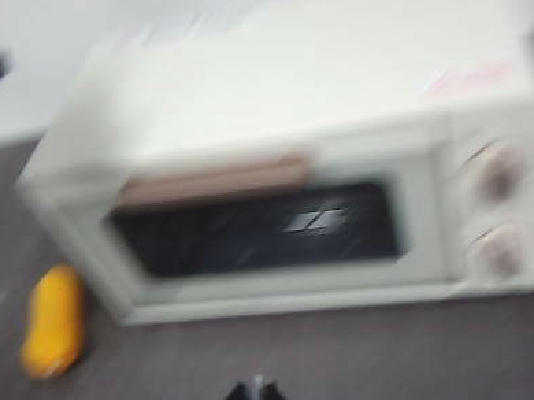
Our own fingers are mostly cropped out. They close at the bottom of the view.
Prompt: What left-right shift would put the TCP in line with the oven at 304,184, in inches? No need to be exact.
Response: Right by 1 in

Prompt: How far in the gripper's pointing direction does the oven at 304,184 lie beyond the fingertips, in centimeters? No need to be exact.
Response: About 27 cm

